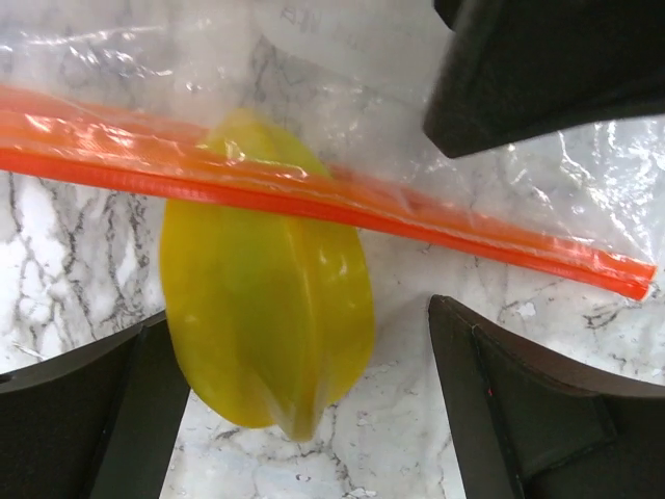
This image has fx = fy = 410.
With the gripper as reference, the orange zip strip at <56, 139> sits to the left.
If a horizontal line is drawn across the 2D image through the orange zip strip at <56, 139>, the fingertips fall below it.
